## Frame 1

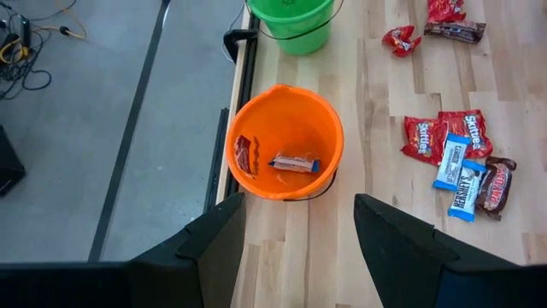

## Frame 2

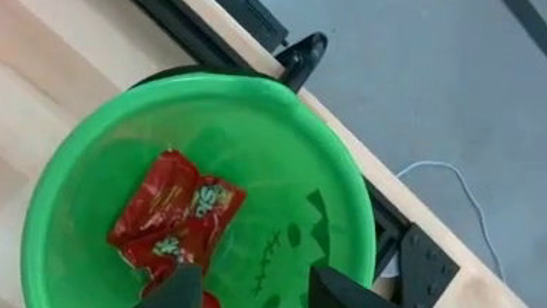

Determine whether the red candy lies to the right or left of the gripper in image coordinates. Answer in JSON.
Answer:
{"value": "left"}
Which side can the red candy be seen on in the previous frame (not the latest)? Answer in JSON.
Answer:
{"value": "right"}
